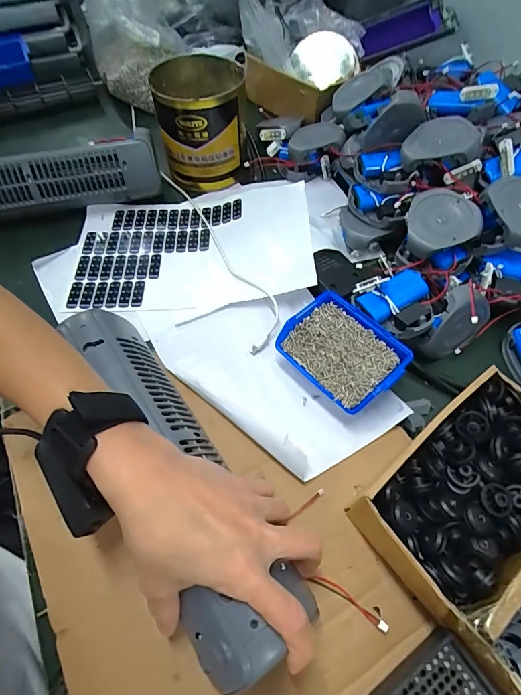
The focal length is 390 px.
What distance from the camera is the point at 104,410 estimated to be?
23.4 cm

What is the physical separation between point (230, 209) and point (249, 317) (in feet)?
0.556

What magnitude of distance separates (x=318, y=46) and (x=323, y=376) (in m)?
0.516

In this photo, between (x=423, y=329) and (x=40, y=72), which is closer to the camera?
(x=423, y=329)

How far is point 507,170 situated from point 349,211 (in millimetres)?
172

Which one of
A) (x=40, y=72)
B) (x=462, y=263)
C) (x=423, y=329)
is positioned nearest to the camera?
(x=423, y=329)

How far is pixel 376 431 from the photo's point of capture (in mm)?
362

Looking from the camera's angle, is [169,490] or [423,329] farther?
[423,329]

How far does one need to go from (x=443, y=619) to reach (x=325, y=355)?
225 mm

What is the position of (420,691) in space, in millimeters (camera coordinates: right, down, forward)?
(108, 232, 260)

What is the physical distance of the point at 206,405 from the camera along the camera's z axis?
376mm

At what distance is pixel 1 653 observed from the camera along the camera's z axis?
278 millimetres

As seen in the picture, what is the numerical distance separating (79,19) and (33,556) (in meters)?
0.734

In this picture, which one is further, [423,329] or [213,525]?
[423,329]

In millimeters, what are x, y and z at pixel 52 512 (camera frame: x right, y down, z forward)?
(-177, 140, 329)

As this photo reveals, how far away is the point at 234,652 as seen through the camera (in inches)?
9.07

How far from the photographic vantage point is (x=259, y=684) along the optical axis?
0.273 metres

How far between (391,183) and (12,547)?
53.9 cm

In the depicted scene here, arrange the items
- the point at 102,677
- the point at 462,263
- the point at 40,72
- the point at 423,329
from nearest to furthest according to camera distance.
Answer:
the point at 102,677, the point at 423,329, the point at 462,263, the point at 40,72

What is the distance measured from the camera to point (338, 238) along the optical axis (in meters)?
0.471

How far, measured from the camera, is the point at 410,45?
0.574 meters

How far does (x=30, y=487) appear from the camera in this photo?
1.107 ft

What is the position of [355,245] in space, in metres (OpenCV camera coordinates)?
(0.116, -0.124, 0.470)
